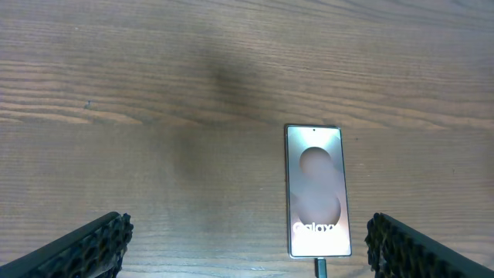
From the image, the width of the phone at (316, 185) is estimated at 7.7 cm.
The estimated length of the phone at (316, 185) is 16.2 cm.
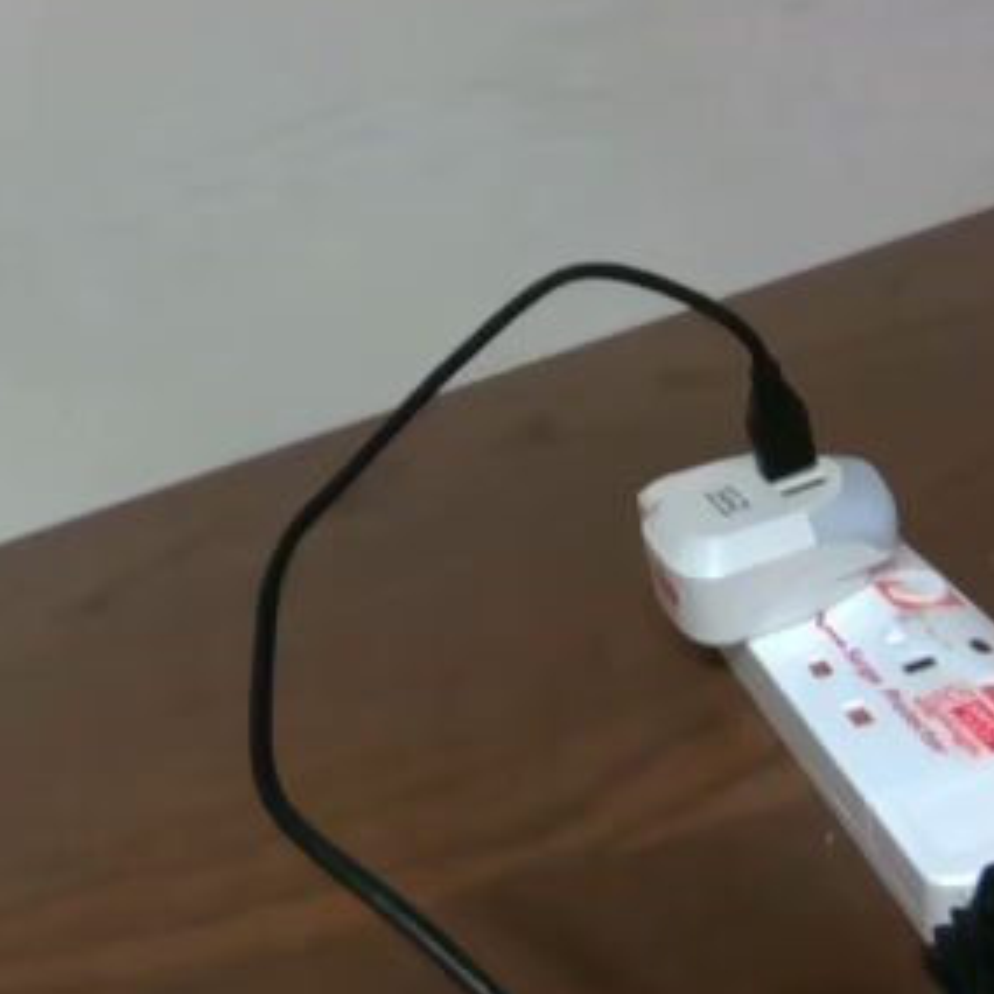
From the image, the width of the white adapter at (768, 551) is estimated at 6.9 cm.
